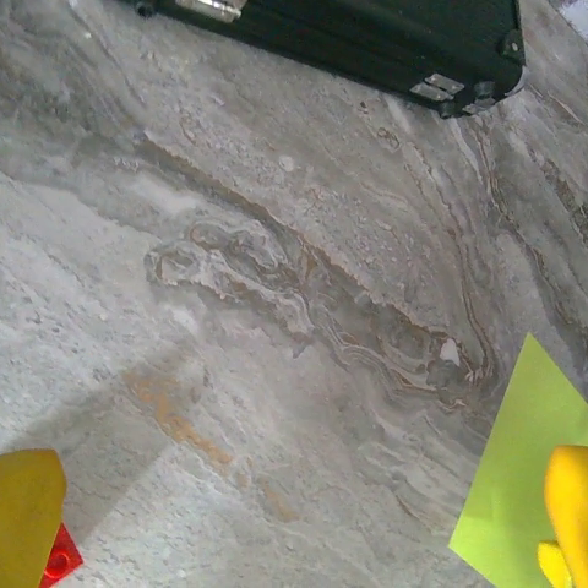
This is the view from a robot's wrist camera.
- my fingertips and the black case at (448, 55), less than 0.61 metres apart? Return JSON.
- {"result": true}
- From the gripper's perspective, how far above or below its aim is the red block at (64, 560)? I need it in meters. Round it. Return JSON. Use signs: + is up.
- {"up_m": -0.10}
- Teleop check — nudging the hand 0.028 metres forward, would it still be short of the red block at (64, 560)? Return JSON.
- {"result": true}
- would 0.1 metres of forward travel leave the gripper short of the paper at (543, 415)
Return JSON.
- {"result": true}
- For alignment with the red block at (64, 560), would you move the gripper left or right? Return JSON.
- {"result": "left"}
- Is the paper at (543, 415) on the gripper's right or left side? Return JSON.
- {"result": "right"}
